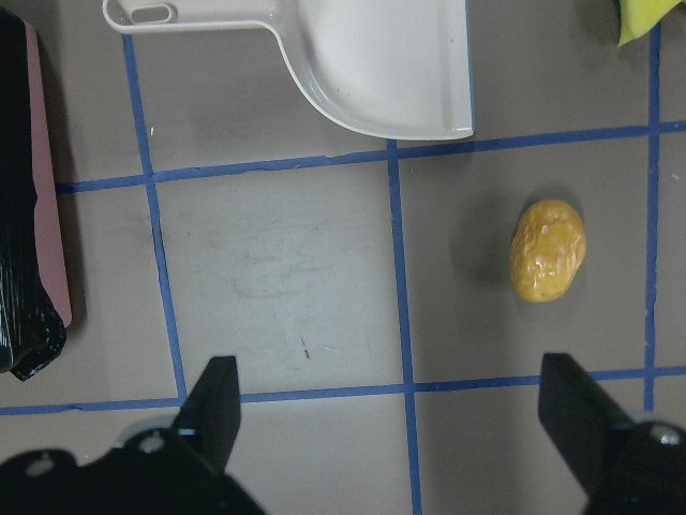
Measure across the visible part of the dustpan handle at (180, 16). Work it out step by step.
Real span ≈ 15.8 cm
Opposite edges: (104, 16), (276, 16)
Span in pixels = 276 - 104 = 172 px
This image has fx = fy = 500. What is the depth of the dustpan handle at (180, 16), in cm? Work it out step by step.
Depth = focal length * real span / span in pixels = 500 * 15.8 / 172 = 45.9 cm
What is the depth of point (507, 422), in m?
0.491
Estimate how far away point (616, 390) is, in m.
0.481
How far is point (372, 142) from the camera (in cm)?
47.8
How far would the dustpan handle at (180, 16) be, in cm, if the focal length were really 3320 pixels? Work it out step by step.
Depth = focal length * real span / span in pixels = 3320 * 15.8 / 172 = 305.0 cm
